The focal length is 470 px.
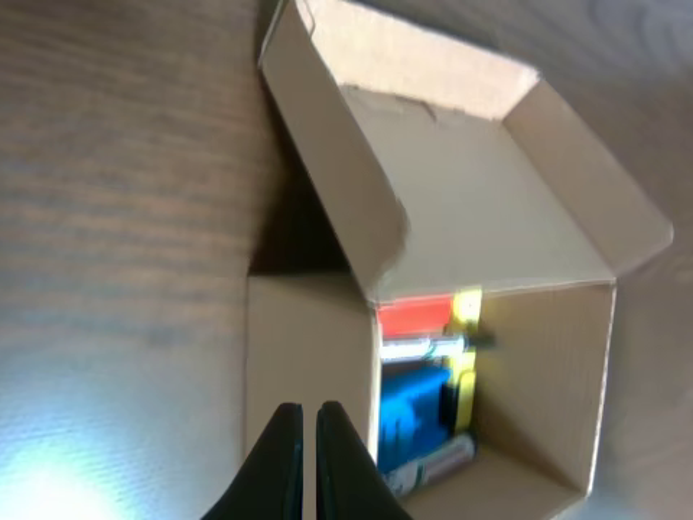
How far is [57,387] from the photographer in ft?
0.623

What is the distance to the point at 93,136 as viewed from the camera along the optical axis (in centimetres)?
18.8

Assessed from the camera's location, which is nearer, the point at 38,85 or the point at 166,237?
the point at 38,85

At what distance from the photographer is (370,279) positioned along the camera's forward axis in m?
0.163

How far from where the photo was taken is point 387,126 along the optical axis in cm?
25.2

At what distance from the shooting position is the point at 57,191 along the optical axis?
18.2 centimetres

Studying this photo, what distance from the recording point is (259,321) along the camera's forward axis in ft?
0.776

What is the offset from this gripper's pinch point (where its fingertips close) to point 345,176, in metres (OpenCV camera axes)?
(0.009, -0.064, 0.076)

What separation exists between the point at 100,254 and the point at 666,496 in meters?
0.863

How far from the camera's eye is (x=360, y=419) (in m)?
0.175

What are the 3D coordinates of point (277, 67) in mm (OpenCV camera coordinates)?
(-32, -88, 212)

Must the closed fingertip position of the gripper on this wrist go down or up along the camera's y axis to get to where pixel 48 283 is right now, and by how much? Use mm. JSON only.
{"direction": "up", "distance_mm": 24}

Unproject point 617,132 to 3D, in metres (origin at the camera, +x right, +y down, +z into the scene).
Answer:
(0.267, -0.127, 0.487)

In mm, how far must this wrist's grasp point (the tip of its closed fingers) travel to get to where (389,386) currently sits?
199

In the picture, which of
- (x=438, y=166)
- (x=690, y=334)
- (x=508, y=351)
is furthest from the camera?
(x=690, y=334)

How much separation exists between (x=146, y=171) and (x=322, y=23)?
4.17 inches

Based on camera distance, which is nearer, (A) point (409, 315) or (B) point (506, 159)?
(A) point (409, 315)

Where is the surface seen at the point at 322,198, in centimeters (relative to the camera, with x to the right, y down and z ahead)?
(-1.0, -2.4, 18.7)

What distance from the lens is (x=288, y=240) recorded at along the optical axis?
256 millimetres

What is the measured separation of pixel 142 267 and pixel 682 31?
2.085 feet

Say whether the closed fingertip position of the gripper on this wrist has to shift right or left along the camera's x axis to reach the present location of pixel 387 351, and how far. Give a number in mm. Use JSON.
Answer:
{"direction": "right", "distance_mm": 32}

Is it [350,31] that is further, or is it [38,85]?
[350,31]

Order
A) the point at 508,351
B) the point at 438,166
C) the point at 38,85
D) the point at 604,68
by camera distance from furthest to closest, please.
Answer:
the point at 604,68, the point at 508,351, the point at 438,166, the point at 38,85

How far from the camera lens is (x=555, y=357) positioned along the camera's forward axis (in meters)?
0.312

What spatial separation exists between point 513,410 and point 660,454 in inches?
19.97

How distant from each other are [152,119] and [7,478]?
6.49 inches

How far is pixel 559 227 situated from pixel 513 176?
0.040 metres
